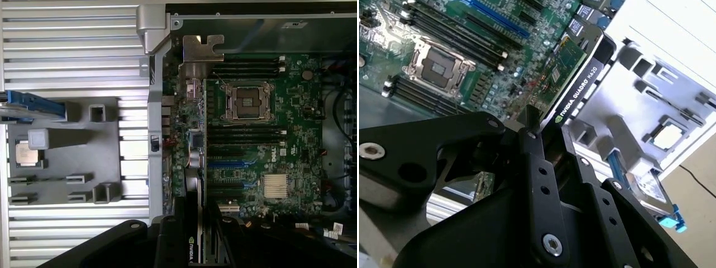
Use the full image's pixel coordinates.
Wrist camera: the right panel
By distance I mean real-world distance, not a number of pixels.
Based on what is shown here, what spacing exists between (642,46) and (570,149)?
0.344 metres

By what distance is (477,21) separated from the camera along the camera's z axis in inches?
13.81

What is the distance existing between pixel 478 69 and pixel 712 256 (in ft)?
8.647

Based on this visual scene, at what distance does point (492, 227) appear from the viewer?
6.9 centimetres

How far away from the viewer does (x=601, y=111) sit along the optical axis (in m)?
0.450

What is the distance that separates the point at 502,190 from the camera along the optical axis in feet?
0.282

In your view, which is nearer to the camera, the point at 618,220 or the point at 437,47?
the point at 618,220

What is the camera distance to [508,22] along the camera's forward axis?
0.353 metres

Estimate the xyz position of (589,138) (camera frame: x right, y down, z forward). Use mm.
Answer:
(94, 7, 442)

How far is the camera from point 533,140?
0.375 ft

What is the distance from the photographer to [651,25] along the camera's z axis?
0.380 metres

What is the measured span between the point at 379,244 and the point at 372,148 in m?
0.025

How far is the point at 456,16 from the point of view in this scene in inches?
13.68

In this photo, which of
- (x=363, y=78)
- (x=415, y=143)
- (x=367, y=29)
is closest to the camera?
(x=415, y=143)

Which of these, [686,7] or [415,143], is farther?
[686,7]

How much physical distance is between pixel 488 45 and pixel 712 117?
432mm

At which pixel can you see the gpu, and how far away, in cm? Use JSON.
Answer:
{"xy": [572, 73], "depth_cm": 12.5}

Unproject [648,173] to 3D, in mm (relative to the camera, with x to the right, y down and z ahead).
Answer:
(210, 74, 463)
